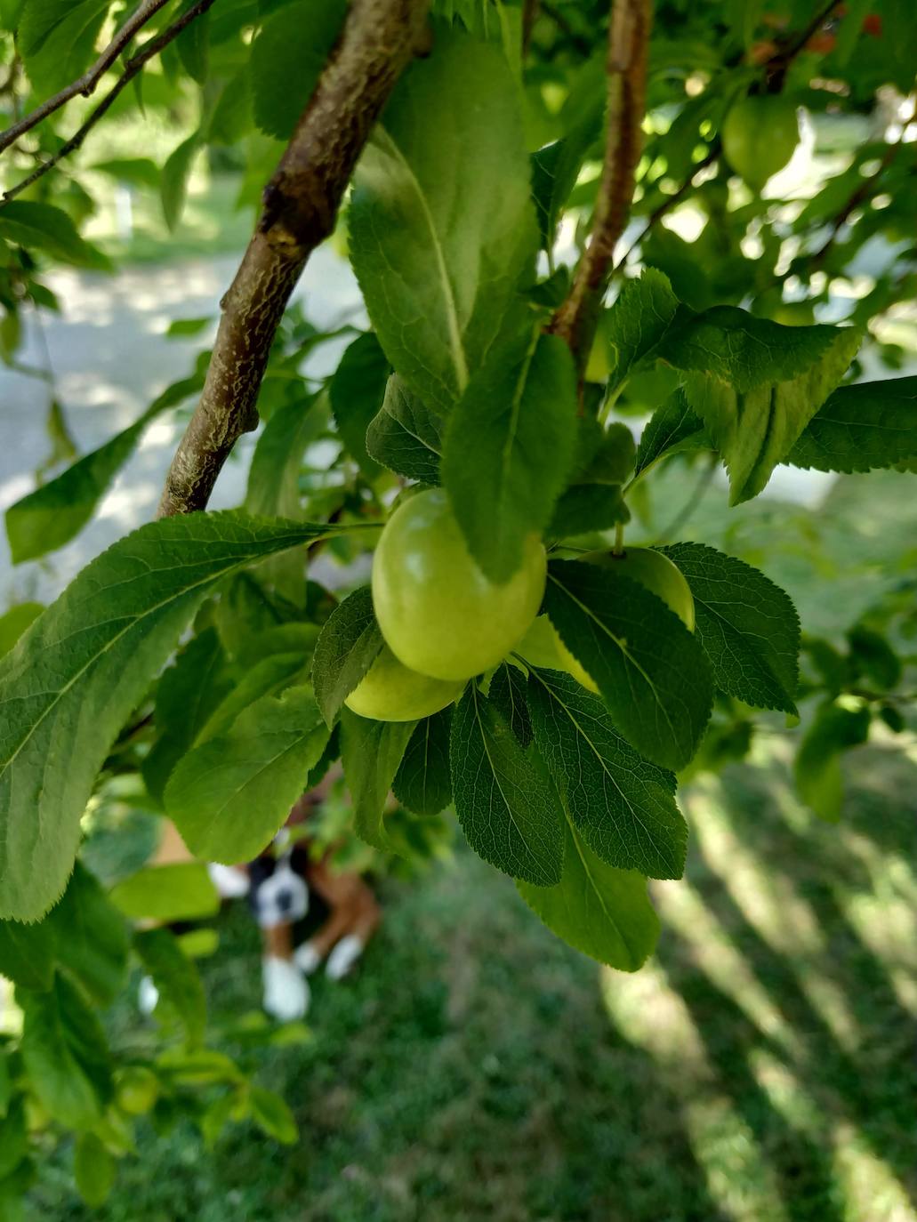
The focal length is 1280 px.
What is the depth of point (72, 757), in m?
0.250
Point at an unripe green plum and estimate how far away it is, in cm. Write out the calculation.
Pixel: (449, 593)
Endpoints: (388, 522), (502, 656)
Size in pixels = √((502 - 388)² + (656 - 522)²) = 176 px
Actual size ≈ 3.3 cm
Distance from the camera = focal length × actual size / size in pixels = 1280 × 3.3 / 176 = 24.0 cm
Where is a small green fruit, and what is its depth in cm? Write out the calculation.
Pixel: (400, 692)
Endpoints: (351, 692), (461, 692)
Size in pixels = 461 - 351 = 110 px
Actual size ≈ 2.3 cm
Distance from the camera = focal length × actual size / size in pixels = 1280 × 2.3 / 110 = 26.8 cm
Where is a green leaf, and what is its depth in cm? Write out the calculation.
Pixel: (444, 219)
Endpoints: (430, 405), (459, 36)
Size in pixels = √((459 - 430)² + (405 - 36)²) = 370 px
Actual size ≈ 6.8 cm
Distance from the camera = focal length × actual size / size in pixels = 1280 × 6.8 / 370 = 23.5 cm
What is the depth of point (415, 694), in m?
0.271
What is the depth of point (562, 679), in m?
0.284
